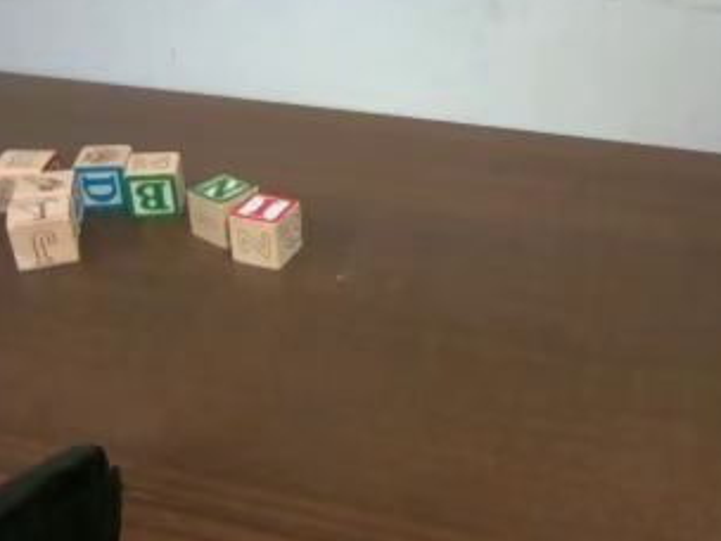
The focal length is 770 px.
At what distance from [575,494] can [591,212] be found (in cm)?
24.0

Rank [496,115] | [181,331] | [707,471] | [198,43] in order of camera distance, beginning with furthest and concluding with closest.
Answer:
[198,43] → [496,115] → [181,331] → [707,471]

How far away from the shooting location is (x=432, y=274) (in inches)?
17.51

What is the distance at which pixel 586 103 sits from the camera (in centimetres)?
58.6

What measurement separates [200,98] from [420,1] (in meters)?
0.212

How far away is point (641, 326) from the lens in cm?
39.8

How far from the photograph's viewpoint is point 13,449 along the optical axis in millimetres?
346

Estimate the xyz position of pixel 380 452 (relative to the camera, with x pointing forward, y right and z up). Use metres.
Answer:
(0.334, 0.010, -0.076)

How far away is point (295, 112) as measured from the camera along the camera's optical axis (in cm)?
64.4

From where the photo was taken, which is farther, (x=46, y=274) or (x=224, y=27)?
(x=224, y=27)

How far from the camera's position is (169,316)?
1.370 feet

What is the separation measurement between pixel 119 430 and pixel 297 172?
0.253 metres

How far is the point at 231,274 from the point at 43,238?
0.335ft

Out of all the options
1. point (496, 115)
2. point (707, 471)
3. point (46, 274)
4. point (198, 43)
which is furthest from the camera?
point (198, 43)

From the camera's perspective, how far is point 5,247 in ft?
1.564

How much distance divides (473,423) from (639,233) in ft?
0.671

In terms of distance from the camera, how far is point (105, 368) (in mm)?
386

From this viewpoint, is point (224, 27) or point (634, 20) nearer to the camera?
point (634, 20)

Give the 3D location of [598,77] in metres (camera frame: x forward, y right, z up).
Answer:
(0.572, 0.186, 0.151)

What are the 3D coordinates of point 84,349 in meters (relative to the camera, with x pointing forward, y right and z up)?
(0.398, -0.130, -0.037)

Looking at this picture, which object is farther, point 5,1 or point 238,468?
point 5,1

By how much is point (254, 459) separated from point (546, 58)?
39.0 cm

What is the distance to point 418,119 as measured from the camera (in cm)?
63.5
